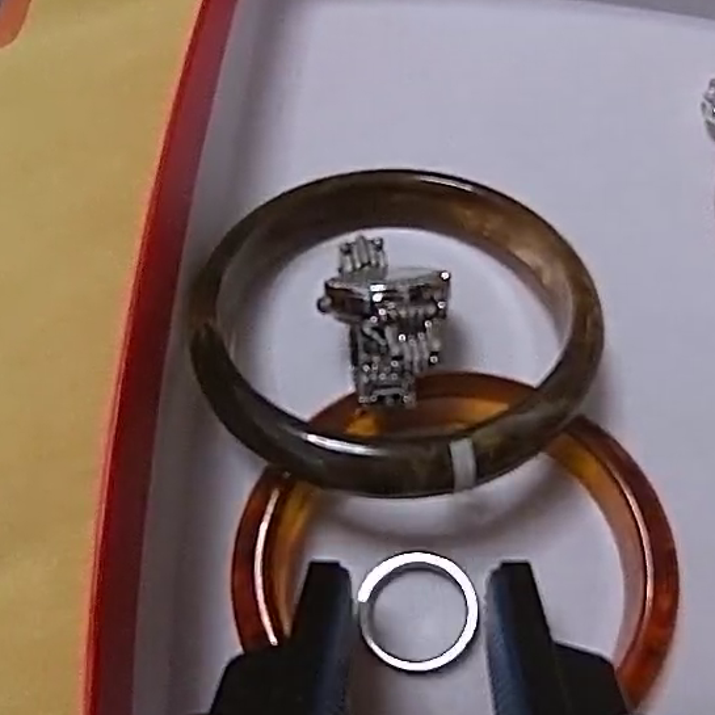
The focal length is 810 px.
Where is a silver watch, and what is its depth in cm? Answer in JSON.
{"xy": [383, 331], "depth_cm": 13.9}
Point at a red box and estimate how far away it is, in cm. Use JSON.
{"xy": [156, 224], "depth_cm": 12.7}
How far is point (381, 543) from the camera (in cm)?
13.9
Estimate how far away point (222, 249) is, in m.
0.15
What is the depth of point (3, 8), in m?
0.19
